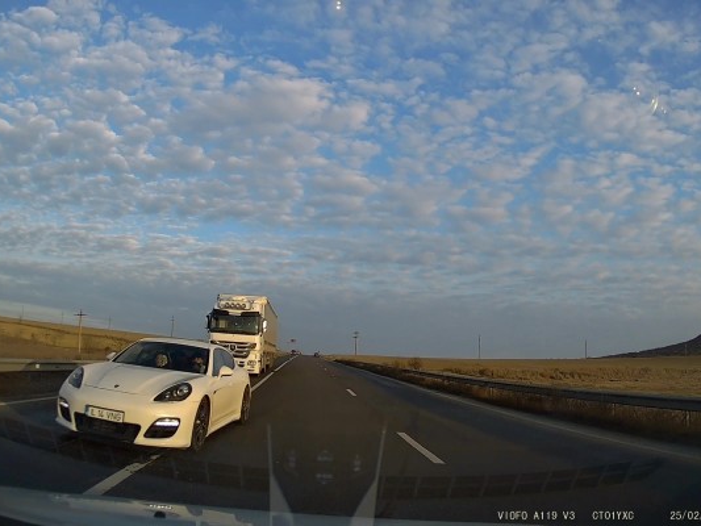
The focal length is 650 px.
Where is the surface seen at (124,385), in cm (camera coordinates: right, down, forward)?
(-295, 161, 862)

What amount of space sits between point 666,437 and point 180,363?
30.9 feet

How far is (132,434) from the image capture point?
8.15m

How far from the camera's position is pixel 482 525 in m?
5.17

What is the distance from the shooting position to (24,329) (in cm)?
6325

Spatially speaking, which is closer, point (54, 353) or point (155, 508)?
point (155, 508)

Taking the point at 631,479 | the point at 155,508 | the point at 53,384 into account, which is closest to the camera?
the point at 155,508

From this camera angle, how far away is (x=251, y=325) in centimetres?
2923

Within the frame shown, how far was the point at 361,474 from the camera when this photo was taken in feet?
26.2

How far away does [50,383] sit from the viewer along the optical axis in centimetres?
1842

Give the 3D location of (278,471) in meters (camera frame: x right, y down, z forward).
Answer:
(-0.87, 2.51, 7.88)

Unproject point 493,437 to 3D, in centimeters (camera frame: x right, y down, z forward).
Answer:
(260, 316, 1178)

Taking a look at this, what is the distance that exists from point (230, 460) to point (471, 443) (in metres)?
4.33

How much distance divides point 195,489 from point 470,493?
9.53ft

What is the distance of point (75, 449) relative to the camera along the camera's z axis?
8530 mm

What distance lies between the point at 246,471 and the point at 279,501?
1.60 meters

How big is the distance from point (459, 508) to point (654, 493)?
2.49 m

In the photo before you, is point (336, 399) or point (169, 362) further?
point (336, 399)

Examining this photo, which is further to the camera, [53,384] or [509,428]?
[53,384]

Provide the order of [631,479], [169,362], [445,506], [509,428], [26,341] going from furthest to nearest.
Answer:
[26,341] > [509,428] > [169,362] > [631,479] > [445,506]

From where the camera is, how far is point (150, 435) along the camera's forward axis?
8237 mm

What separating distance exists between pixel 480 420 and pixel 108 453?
353 inches

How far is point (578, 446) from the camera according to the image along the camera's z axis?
10.9 metres
